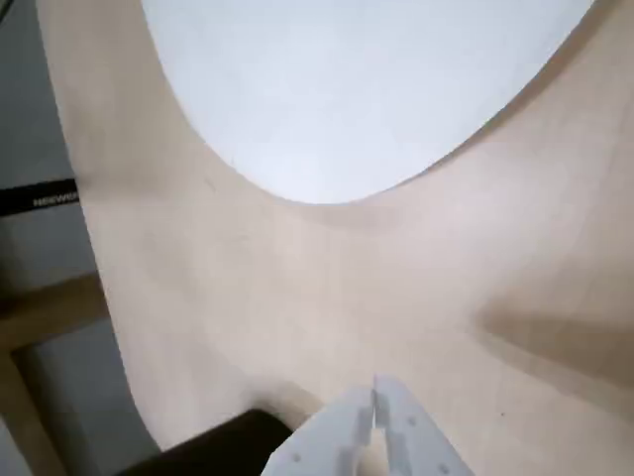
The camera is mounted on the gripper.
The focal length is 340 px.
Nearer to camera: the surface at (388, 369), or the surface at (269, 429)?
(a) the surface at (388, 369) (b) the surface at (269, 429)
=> (a) the surface at (388, 369)
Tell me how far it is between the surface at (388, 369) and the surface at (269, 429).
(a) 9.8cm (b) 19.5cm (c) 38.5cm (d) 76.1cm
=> (a) 9.8cm
